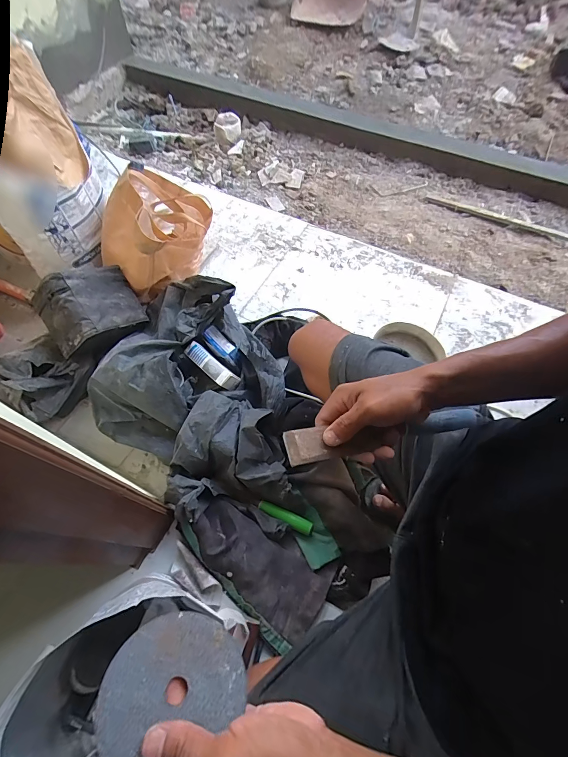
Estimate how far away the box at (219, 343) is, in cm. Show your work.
Endpoints: (205, 330), (237, 362)
Real size: about 10.5 cm
Size in pixels = sqrt((237 - 205)^2 + (362 - 330)^2) = 45 px
Focal length: about 340 px
Depth = focal length * real size / size in pixels = 340 * 10.5 / 45 = 79.3 cm
